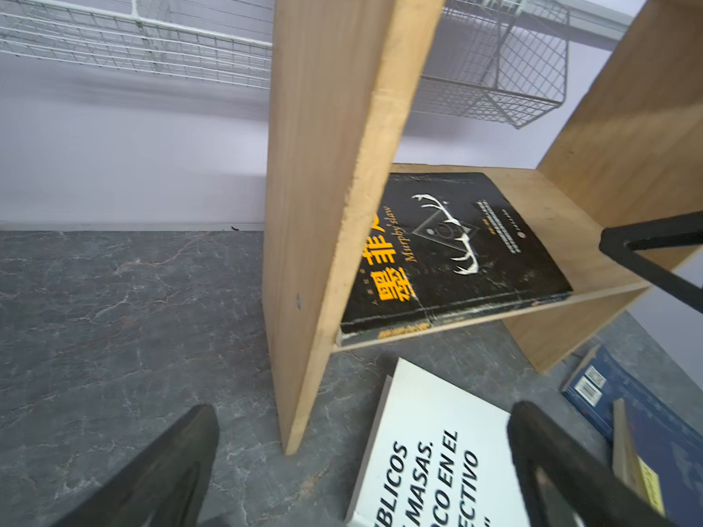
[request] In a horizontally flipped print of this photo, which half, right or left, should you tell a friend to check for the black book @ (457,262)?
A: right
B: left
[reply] B
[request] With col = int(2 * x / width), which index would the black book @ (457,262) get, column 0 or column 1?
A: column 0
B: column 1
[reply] B
